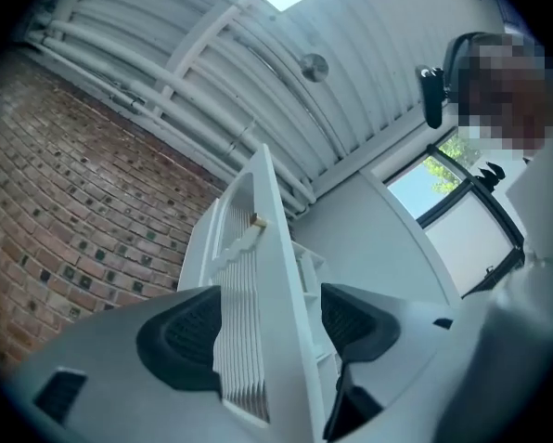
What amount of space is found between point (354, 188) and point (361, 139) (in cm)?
64.9

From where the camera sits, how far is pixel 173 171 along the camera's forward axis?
844mm

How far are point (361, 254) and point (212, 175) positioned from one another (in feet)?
5.172

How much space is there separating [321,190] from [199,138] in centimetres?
146.9

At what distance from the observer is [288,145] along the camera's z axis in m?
1.466

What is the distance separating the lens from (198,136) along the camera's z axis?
91.5 centimetres

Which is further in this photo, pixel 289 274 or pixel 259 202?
pixel 259 202

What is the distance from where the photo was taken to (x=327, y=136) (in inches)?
56.91

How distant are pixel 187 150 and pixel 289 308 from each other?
1346 mm

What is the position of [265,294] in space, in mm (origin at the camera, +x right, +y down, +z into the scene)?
(-12, 86, 153)

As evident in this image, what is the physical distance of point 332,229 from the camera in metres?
1.516

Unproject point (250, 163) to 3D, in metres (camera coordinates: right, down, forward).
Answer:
(-0.078, -0.177, 0.406)

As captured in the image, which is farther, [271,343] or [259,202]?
[259,202]

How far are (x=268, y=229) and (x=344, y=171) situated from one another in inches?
67.10

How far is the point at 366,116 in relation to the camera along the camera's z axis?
1231mm

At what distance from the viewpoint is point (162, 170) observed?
30.45 inches

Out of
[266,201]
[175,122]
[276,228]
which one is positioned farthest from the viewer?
[175,122]

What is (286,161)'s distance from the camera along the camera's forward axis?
1.626 metres

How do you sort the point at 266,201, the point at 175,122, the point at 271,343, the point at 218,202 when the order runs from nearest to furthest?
the point at 271,343, the point at 266,201, the point at 218,202, the point at 175,122

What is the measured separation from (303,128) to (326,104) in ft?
1.153

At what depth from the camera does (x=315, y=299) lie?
0.797 metres

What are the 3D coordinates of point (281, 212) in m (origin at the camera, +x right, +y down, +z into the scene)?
(0.008, -0.015, 0.230)

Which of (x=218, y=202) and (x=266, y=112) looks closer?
(x=218, y=202)
